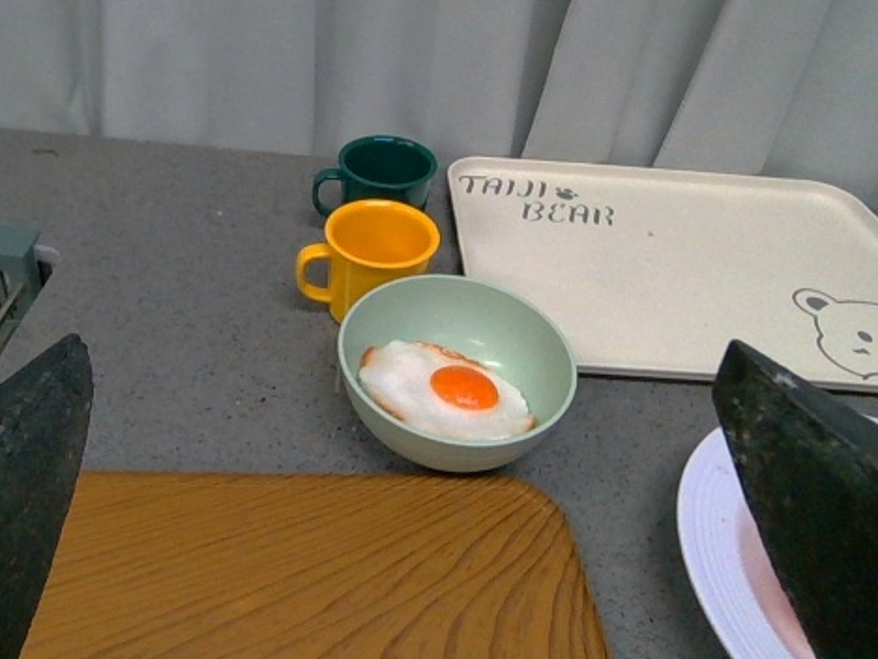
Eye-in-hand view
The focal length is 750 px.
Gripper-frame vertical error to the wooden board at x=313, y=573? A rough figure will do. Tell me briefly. That's 0.25m down, gripper frame.
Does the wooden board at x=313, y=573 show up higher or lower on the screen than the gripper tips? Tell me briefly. The wooden board at x=313, y=573 is lower in the image.
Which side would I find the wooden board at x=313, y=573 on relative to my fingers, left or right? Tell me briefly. Left, I think.
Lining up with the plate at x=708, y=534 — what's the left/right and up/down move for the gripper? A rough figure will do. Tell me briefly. Move 0.18m right and 0.24m down.
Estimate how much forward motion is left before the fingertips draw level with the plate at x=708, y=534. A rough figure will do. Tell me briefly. 0.16m forward.
